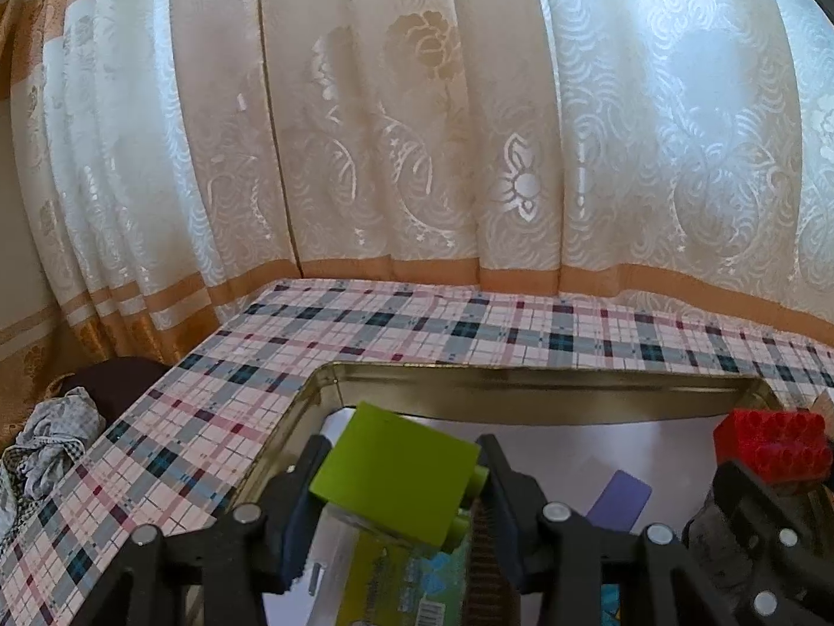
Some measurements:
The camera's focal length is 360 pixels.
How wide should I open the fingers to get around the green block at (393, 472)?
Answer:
That'd be about 3.7 cm.
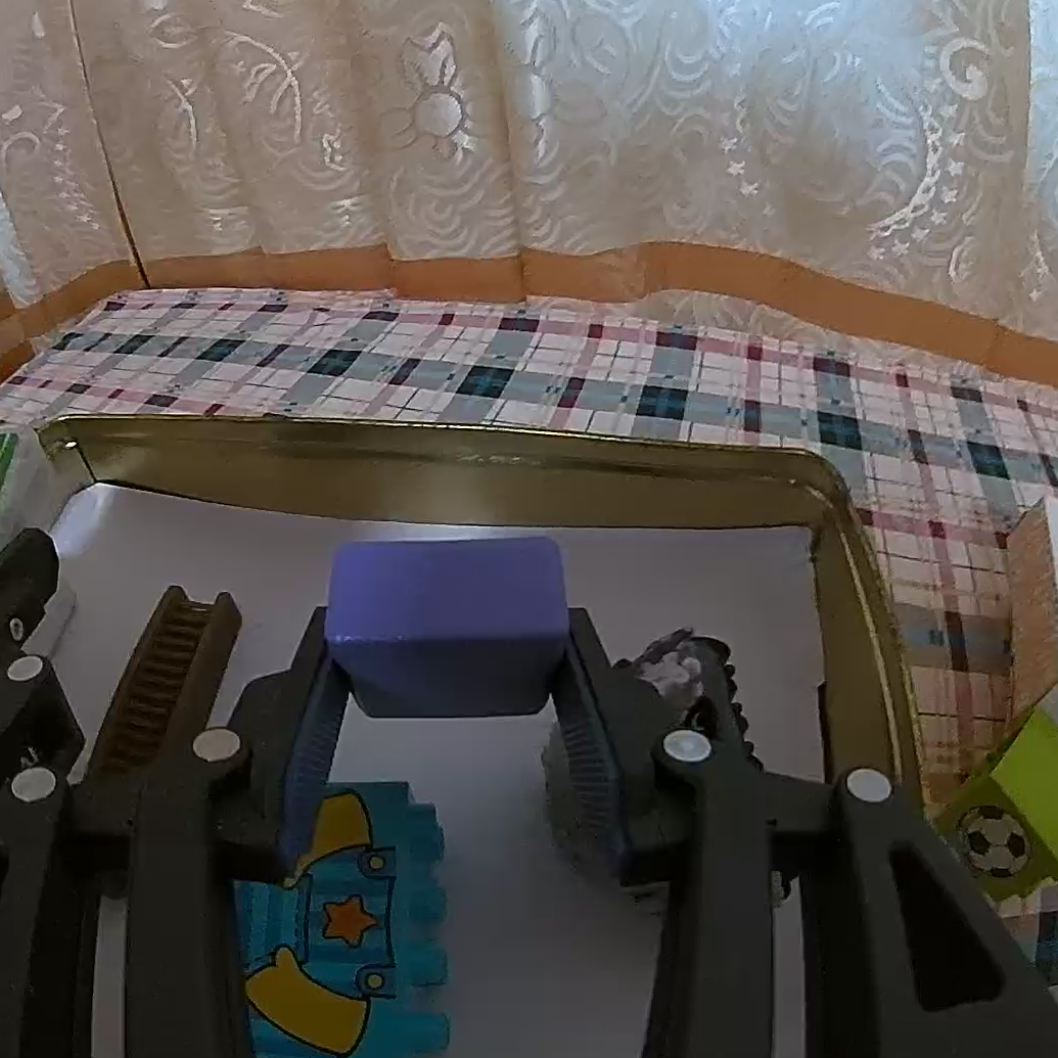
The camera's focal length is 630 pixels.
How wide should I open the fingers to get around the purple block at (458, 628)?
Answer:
That'd be about 3.9 cm.
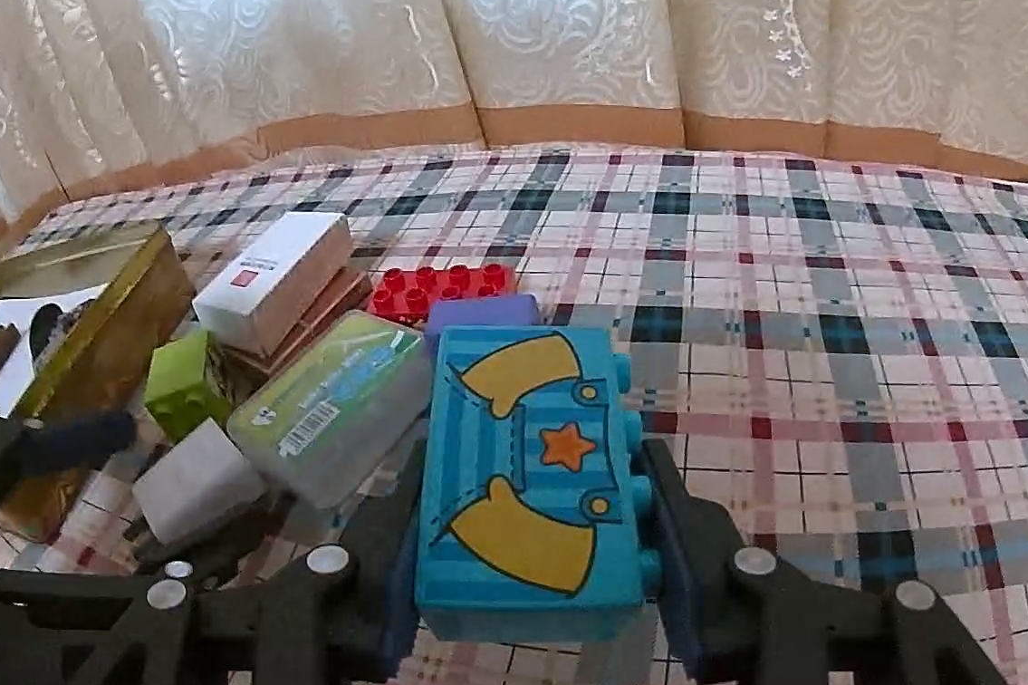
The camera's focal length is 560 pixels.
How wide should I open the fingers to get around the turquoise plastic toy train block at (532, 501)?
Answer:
That'd be about 4.2 cm.
